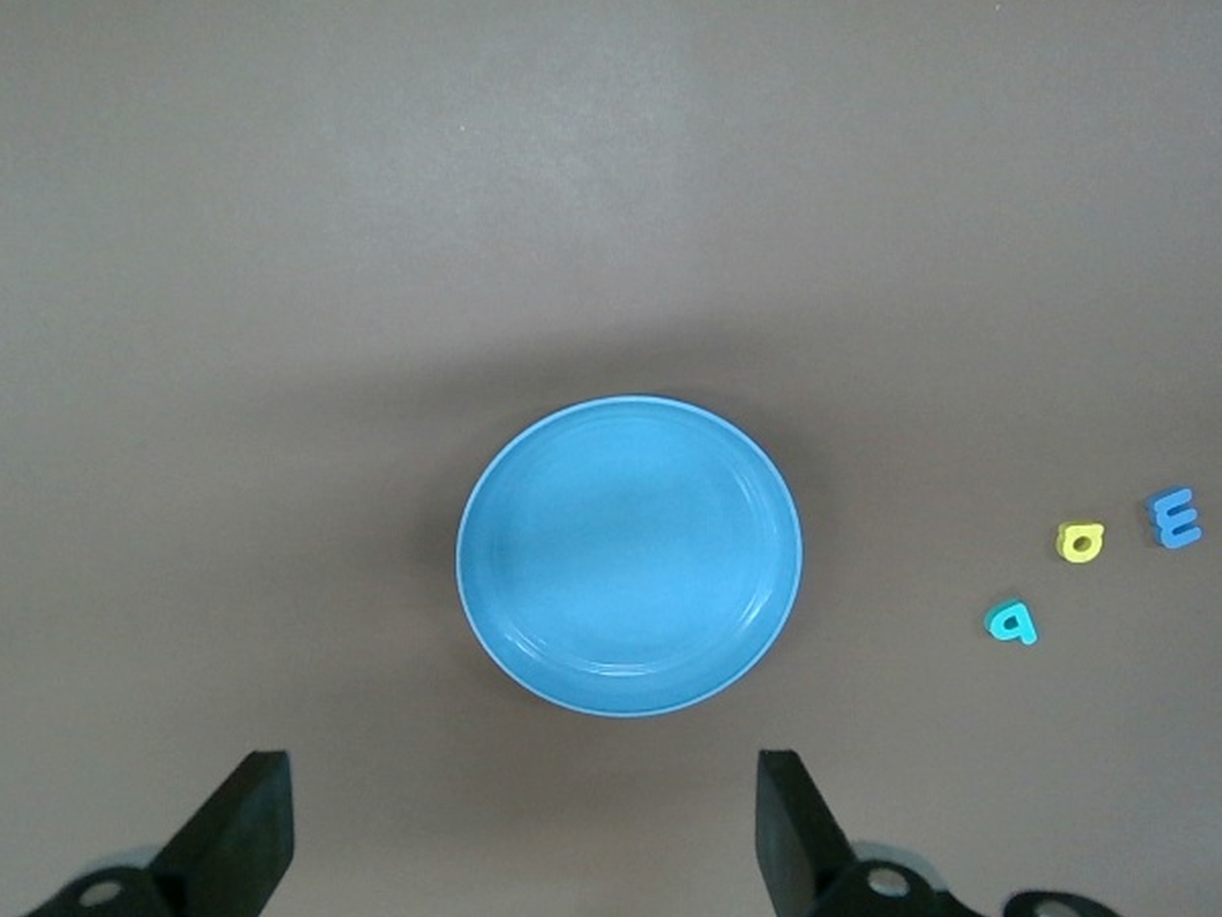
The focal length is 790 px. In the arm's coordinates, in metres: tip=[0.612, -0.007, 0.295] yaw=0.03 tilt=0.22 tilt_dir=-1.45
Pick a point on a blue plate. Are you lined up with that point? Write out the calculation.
Blue plate: at (632, 532)
Going straight down, the gripper lands at: (545, 428)
Offset right in the image ≈ 0.049 m
Offset up in the image ≈ -0.067 m
Image right, in the arm's axes = (cos(yaw), sin(yaw)) = (cos(0.03), sin(0.03)) = (1.000, 0.030)
Image up, in the arm's axes = (-sin(yaw), cos(yaw)) = (-0.030, 1.000)
Move = offset right × image right + offset up × image up = 0.049 × (1.000, 0.030) + (-0.067) × (-0.030, 1.000) = (0.051, -0.066) m
New position = tip + move = (0.612, -0.007) + (0.051, -0.066) = (0.663, -0.073) m
Length of the move = √(0.051² + (-0.066)²) = 0.083 m
Lined up (within 0.02 m)? 0.083 ≥ 0.02, so no
